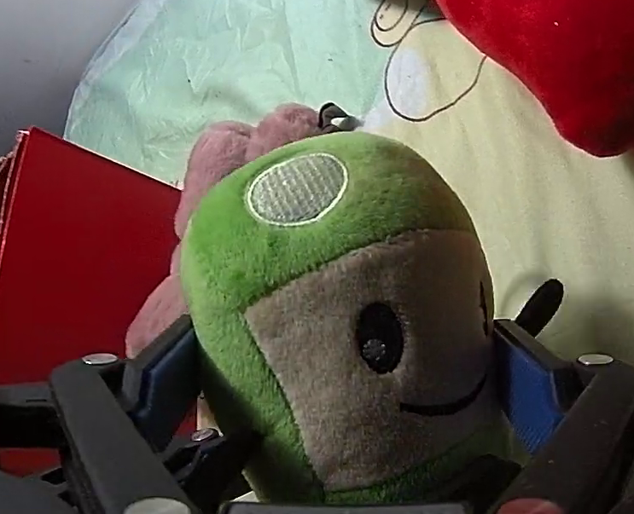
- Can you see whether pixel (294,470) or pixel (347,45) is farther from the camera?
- pixel (347,45)
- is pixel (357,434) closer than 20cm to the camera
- yes
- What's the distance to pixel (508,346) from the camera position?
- 11.8cm
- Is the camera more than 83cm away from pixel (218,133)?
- no
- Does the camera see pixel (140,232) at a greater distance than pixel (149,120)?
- no
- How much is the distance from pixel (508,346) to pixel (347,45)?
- 25.6cm
